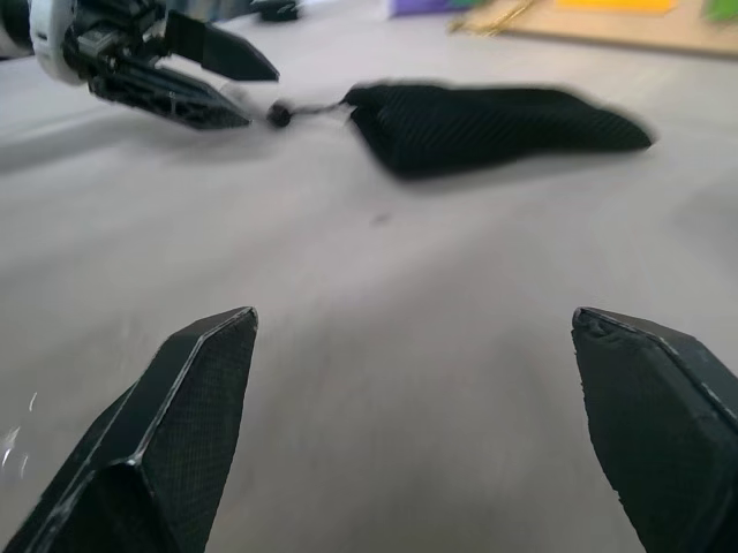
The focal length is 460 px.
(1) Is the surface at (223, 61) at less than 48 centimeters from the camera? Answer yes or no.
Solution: yes
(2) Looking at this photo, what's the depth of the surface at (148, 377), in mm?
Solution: The distance between the lens and the surface at (148, 377) is 68 millimeters.
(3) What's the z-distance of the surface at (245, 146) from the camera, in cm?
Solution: In camera coordinates, the surface at (245, 146) has a depth of 25.0 centimeters.
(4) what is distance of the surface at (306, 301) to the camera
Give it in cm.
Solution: The estimated depth of the surface at (306, 301) from the camera is 15.2 centimeters.
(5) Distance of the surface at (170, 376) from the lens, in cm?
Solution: The distance between the lens and the surface at (170, 376) is 6.7 centimeters.
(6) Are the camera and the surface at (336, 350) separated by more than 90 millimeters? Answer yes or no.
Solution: yes
